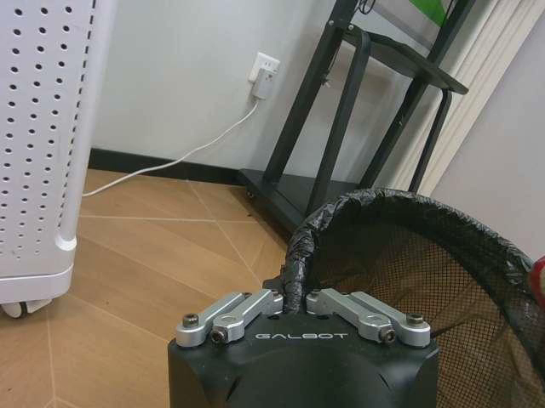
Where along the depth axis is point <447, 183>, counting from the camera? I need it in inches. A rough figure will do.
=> Approximately 65 in.
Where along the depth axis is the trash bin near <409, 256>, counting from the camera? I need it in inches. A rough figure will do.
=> Approximately 11 in.
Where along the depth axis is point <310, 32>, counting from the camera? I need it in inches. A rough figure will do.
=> Approximately 40 in.
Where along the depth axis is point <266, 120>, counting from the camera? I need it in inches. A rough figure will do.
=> Approximately 44 in.
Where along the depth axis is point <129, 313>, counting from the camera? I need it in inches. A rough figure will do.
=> Approximately 22 in.
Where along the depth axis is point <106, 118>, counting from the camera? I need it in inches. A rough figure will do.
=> Approximately 34 in.
